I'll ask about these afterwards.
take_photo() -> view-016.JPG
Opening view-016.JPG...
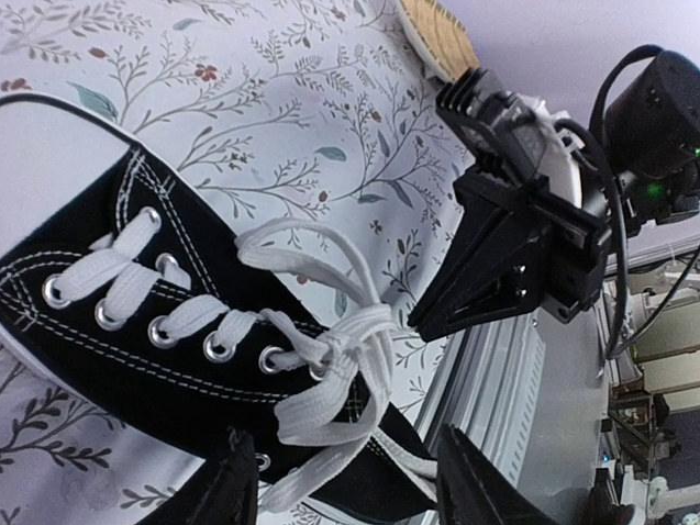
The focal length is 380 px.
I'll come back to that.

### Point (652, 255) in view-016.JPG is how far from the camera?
0.543 m.

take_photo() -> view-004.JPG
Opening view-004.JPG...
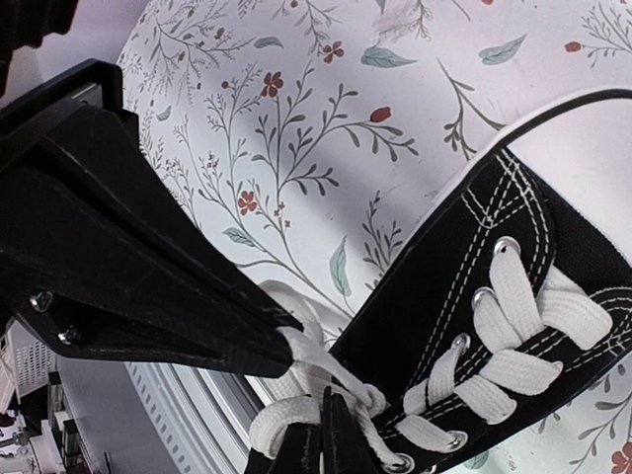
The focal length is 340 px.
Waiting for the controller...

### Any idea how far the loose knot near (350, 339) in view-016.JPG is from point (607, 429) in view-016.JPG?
0.761 m.

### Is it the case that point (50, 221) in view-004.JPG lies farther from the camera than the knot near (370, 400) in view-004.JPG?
Nope.

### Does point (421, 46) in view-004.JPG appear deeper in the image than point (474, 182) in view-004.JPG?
Yep.

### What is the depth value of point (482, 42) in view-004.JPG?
0.127 m.

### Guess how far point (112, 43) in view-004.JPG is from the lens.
0.409 m.

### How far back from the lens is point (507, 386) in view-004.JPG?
0.074 m.

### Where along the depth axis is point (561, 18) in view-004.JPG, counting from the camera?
0.104 m.

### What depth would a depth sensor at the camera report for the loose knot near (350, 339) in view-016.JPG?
0.113 m.

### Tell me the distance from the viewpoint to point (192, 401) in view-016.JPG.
0.102 m.

